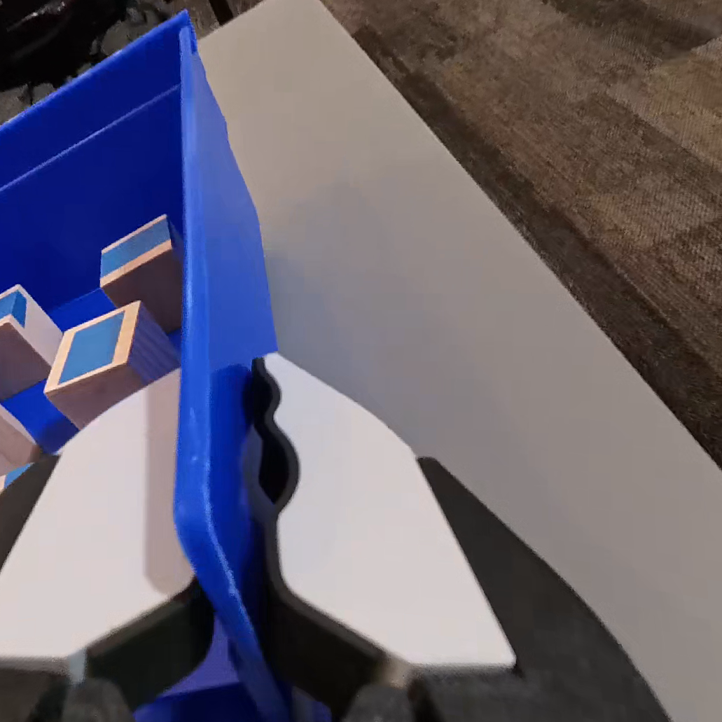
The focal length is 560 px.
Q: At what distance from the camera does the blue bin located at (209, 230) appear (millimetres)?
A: Roughly 136 millimetres
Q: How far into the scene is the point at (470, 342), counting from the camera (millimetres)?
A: Roughly 246 millimetres
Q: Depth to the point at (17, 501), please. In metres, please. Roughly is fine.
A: Roughly 0.07 metres
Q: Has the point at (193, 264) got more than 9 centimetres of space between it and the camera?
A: Yes
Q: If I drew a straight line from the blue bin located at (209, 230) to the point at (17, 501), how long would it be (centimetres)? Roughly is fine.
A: Roughly 8 centimetres
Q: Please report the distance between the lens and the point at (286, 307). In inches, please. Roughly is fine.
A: Roughly 11 inches
